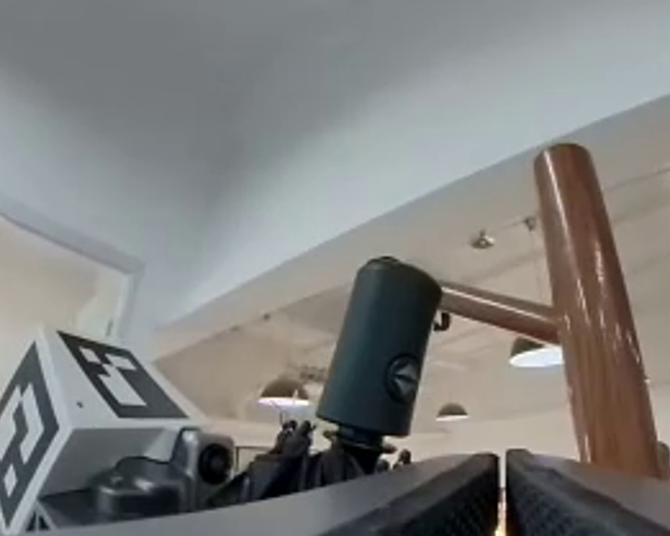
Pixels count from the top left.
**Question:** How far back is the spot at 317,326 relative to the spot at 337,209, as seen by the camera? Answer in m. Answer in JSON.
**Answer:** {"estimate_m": 4.14}

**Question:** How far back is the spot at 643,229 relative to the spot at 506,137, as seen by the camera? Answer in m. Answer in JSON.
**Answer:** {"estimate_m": 2.52}

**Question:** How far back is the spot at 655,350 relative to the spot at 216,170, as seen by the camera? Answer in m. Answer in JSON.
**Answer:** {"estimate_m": 2.05}

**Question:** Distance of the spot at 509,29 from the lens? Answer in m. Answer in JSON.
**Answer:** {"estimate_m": 1.01}

